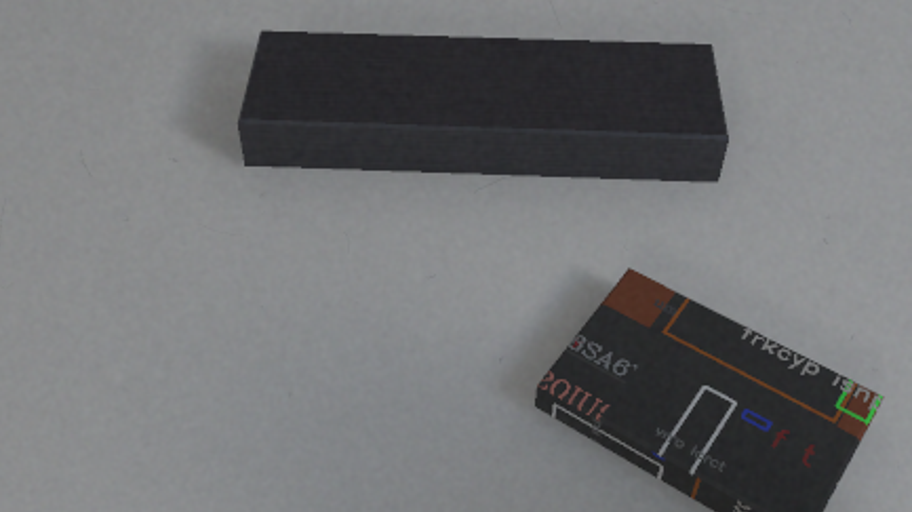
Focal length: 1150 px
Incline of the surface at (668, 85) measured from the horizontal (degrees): 0 degrees
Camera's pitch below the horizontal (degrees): 49 degrees
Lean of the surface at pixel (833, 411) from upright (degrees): 90 degrees
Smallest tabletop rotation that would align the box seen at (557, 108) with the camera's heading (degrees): 88 degrees
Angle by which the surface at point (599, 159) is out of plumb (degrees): 0 degrees
